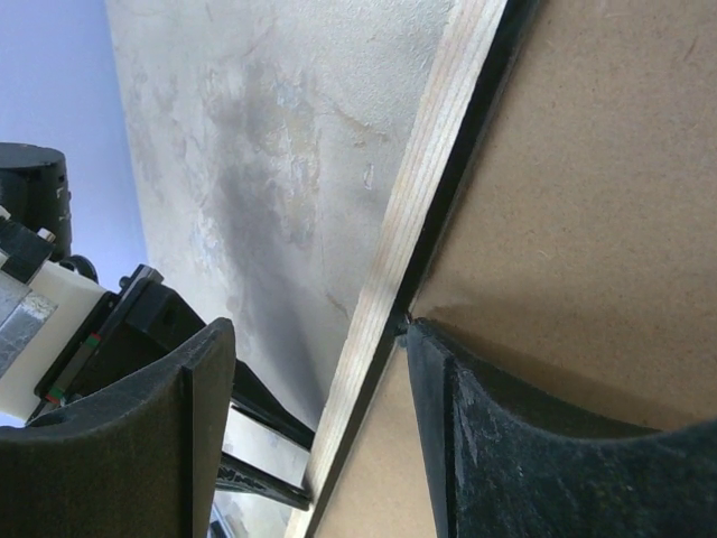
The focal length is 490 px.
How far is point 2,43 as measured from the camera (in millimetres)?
442

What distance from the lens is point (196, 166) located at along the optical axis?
1.089 ft

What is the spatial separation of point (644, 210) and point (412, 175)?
0.06 m

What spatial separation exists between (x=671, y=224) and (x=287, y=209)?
0.17m

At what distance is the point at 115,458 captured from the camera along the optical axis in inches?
2.46

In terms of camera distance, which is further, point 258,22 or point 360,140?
point 258,22

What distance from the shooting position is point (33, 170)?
208mm

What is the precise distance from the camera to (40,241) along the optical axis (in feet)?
0.51

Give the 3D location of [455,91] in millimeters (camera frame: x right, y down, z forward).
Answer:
(22, -41, 115)

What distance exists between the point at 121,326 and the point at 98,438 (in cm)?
14.8

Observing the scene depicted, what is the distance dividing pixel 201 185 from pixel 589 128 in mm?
288

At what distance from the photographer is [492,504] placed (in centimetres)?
7.6

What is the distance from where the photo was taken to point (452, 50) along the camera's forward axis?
4.47 inches

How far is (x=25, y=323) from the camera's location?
0.15 meters

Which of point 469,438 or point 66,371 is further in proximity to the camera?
point 66,371

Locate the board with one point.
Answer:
[627,168]

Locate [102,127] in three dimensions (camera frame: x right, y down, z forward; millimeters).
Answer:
(-280, -155, 513)

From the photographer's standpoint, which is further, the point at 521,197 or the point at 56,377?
the point at 56,377
